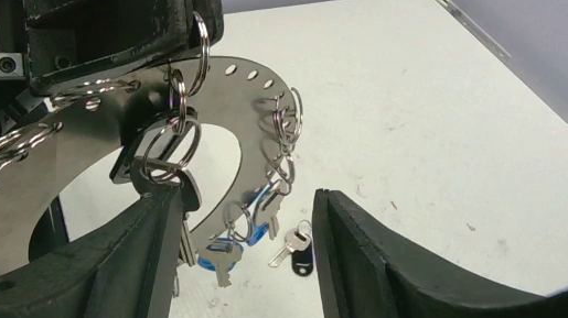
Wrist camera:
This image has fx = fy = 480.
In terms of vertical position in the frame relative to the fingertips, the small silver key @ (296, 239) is further down.
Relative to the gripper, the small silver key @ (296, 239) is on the right.
